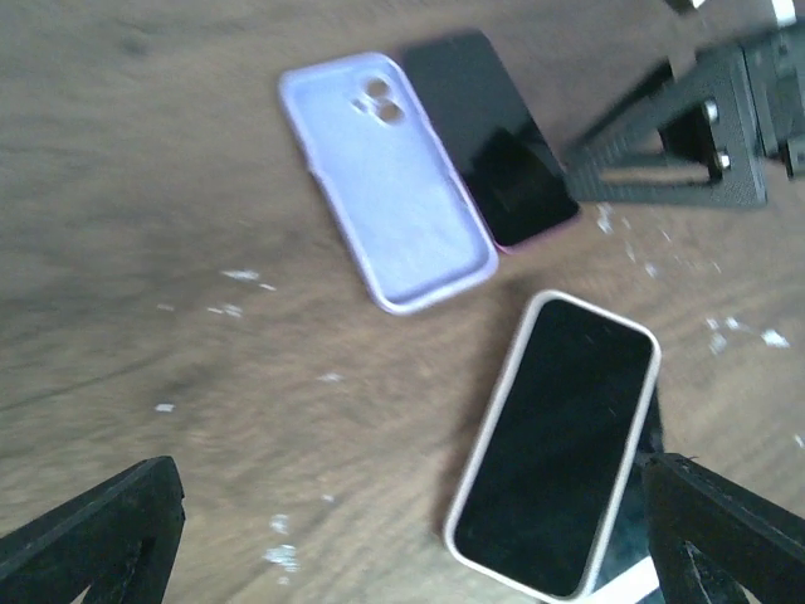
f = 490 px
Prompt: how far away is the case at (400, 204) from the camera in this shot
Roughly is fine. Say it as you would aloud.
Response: two hundred eighty-seven millimetres

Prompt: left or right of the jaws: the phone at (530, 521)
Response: right

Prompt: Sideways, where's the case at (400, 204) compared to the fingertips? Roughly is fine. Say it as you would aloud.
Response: left five millimetres

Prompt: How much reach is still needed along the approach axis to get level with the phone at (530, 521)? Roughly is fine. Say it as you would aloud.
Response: one hundred six millimetres

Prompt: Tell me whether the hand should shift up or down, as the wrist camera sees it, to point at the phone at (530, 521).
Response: down

